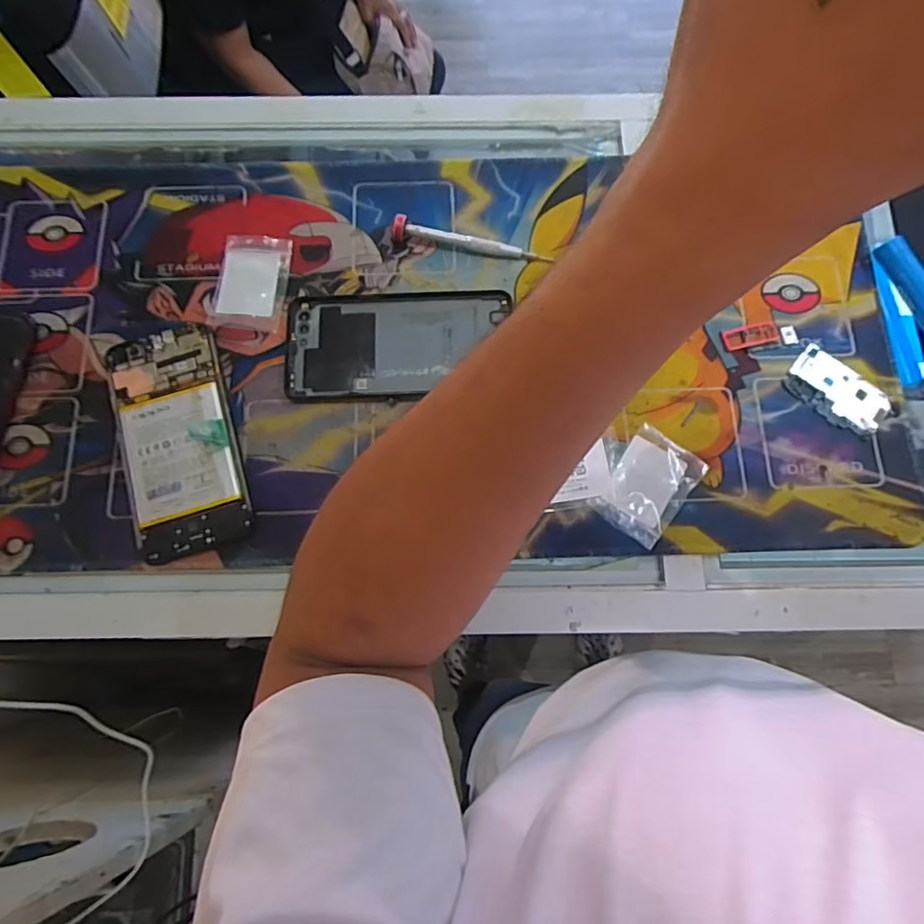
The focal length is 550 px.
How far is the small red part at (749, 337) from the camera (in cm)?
38.6
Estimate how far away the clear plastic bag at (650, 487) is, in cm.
35.4
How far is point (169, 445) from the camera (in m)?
0.34
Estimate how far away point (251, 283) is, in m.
0.39
